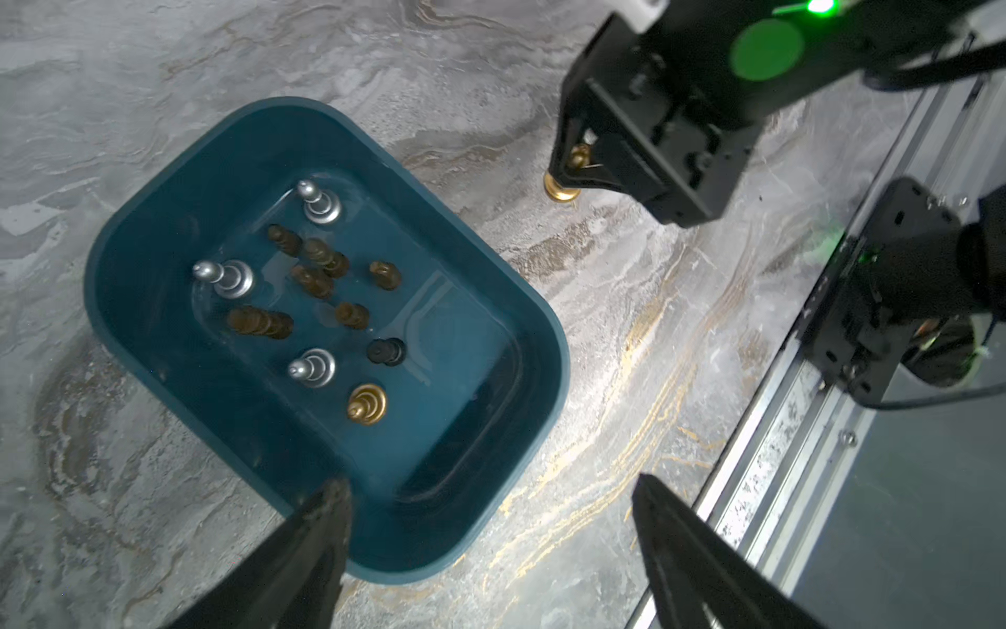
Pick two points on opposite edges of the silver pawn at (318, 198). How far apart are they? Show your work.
Physical size ~ 3.3 cm
Edges: (310, 180), (329, 223)
Size in the image = sqrt((329 - 310)**2 + (223 - 180)**2) = 47 px
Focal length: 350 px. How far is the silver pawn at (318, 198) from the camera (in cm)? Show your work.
Depth = focal length * physical size / size in the image = 350 * 3.3 / 47 = 24.6 cm
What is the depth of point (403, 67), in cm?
28.1
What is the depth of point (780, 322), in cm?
29.1
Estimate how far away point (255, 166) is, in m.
0.22
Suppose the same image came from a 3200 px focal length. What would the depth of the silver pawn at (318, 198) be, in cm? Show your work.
Depth = focal length * physical size / size in the image = 3200 * 3.3 / 47 = 224.7 cm
